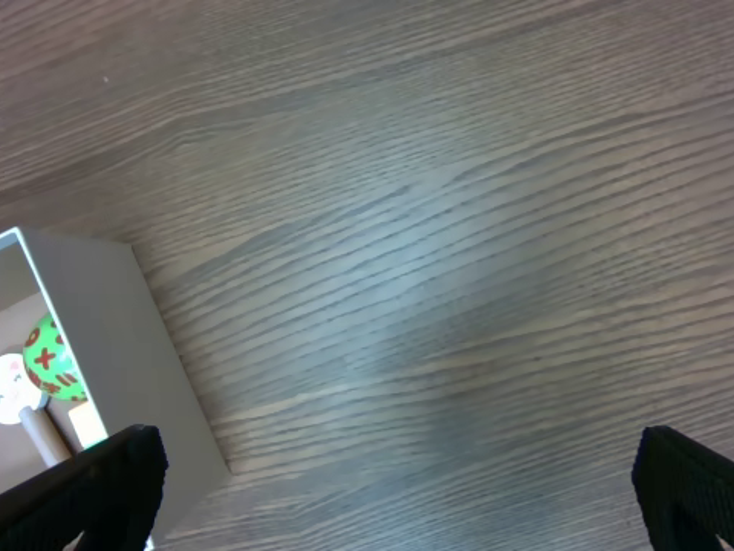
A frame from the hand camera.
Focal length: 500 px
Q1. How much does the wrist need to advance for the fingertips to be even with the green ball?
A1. 6.8 inches

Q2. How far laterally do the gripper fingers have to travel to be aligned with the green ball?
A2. 8.1 inches to the left

